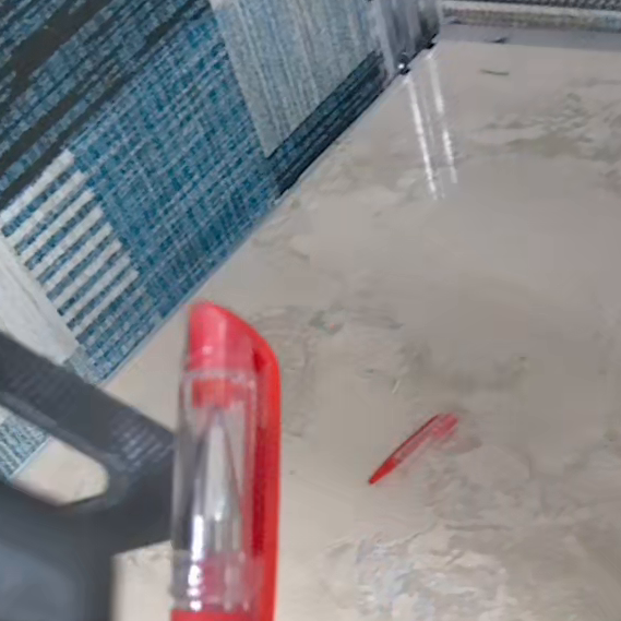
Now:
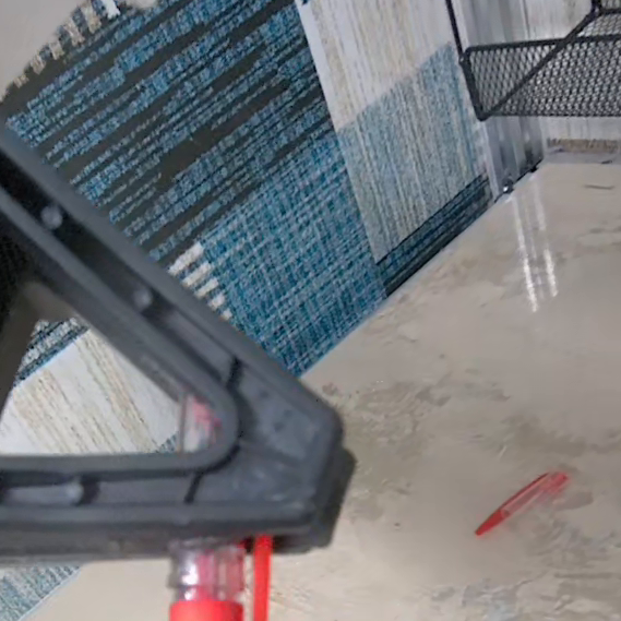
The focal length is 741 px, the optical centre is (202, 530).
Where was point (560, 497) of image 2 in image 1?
[450, 440]
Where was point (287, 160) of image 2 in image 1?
[160, 47]
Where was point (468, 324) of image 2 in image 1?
[361, 238]
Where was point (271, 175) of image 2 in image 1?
[142, 64]
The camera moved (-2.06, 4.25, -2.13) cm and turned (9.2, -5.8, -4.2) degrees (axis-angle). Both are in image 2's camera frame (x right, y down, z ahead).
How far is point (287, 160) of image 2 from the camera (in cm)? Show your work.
In image 1: (160, 47)
Lens distortion: small, but non-square pixels can throw off triangulation
Depth by eye ≈ 57.0 cm
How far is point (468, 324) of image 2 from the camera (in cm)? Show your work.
In image 1: (361, 238)
Lens distortion: small, but non-square pixels can throw off triangulation
Depth by eye ≈ 50.4 cm
